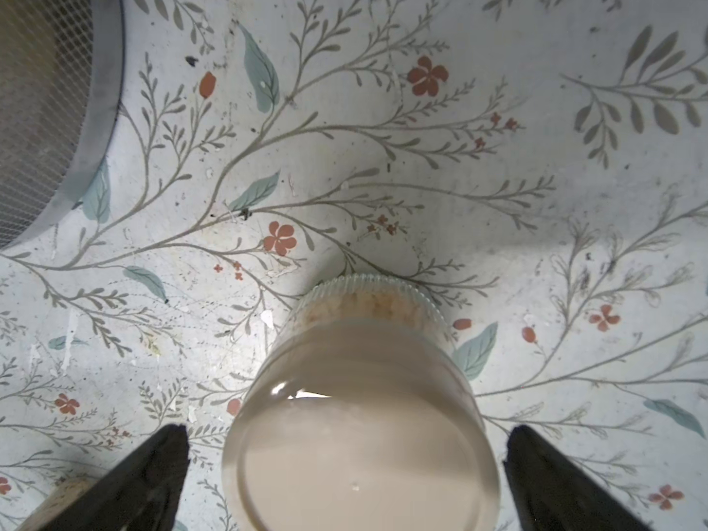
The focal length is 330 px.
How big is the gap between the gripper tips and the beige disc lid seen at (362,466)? 7 mm
